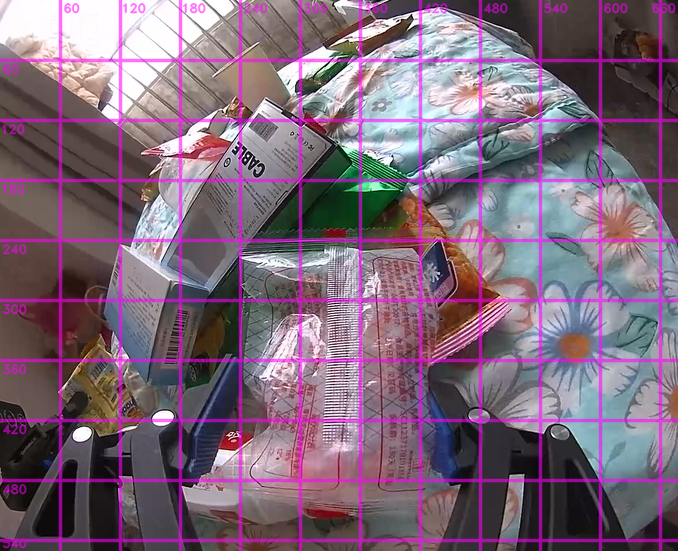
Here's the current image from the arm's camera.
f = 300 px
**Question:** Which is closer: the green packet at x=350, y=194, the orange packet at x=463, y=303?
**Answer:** orange packet

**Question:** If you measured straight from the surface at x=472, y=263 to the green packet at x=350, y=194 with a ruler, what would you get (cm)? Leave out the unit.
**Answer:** 8.3

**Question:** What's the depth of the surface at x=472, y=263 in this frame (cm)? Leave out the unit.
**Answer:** 15.7

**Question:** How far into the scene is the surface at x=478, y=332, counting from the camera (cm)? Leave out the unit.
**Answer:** 13.2

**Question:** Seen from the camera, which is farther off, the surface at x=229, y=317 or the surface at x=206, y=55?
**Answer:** surface at x=206, y=55

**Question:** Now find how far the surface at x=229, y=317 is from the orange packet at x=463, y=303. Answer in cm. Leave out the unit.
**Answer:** 15.3

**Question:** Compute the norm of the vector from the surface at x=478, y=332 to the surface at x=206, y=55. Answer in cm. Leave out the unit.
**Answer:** 237.1

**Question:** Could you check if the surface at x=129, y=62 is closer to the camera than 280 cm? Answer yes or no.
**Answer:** Yes

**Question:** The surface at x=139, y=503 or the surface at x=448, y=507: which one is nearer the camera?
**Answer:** surface at x=139, y=503

